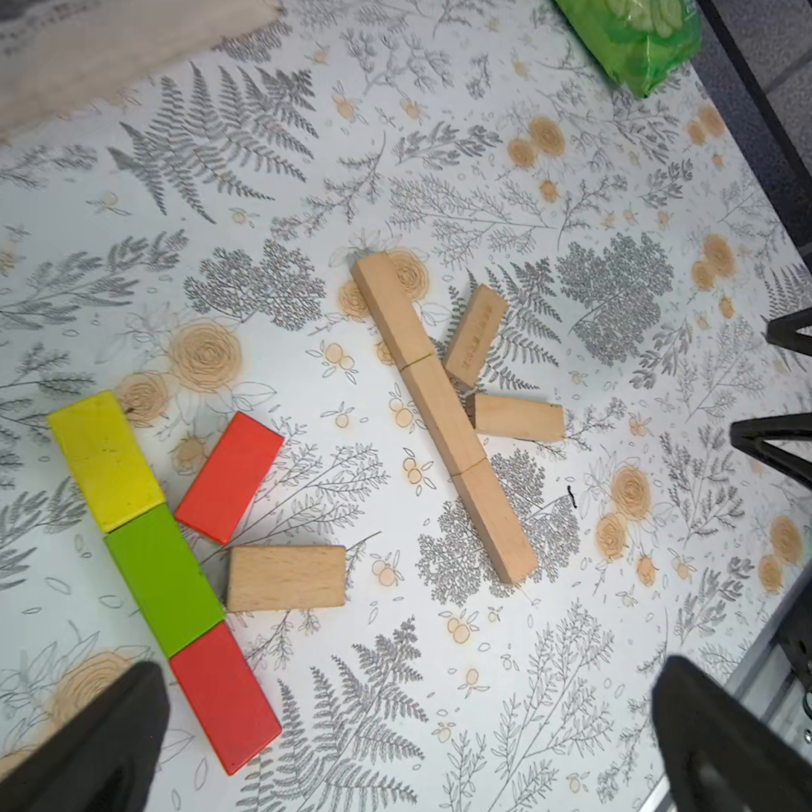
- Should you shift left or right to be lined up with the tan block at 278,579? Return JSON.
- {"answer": "left"}
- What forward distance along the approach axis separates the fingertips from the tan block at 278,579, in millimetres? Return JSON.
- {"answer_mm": 126}
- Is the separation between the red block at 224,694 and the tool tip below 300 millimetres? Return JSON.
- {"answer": true}
